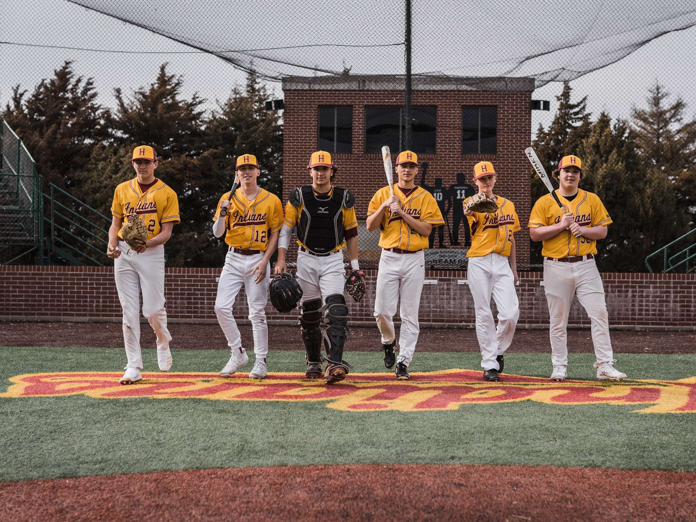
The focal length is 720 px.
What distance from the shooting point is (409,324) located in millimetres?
6715

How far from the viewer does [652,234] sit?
2669 cm

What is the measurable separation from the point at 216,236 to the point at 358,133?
15272mm

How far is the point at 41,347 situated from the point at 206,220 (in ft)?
53.6

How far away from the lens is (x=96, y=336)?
419 inches

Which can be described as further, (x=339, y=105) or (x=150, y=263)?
(x=339, y=105)

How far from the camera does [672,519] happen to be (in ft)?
9.58

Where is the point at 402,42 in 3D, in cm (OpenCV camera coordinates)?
(86, -348, 1145)

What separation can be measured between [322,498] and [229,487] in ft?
1.48

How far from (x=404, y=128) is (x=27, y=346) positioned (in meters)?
6.56

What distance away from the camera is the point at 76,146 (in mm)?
30502

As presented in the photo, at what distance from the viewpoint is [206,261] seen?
80.3ft

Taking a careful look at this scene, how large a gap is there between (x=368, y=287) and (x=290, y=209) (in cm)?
644

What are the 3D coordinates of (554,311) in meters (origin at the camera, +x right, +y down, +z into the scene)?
(1.91, 0.47, 6.65)

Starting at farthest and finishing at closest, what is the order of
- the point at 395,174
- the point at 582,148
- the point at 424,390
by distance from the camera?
1. the point at 582,148
2. the point at 395,174
3. the point at 424,390

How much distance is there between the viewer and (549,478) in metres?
3.41

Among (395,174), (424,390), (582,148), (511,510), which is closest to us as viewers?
(511,510)

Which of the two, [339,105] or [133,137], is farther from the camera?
[133,137]

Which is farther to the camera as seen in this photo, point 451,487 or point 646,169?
point 646,169

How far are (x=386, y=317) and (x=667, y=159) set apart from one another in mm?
37820

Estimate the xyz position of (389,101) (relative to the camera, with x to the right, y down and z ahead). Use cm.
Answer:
(120, -455, 2055)

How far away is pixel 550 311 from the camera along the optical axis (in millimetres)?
6637

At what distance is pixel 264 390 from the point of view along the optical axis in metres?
5.85
